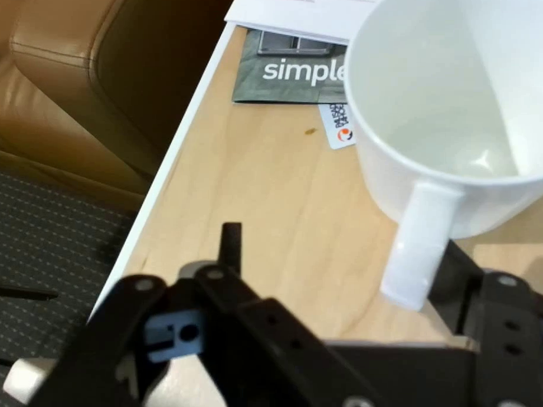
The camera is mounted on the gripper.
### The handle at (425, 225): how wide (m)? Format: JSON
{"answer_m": 0.016}

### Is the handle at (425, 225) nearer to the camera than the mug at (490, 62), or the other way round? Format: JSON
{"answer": "handle"}

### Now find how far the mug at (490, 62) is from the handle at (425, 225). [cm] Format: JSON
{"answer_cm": 9.6}

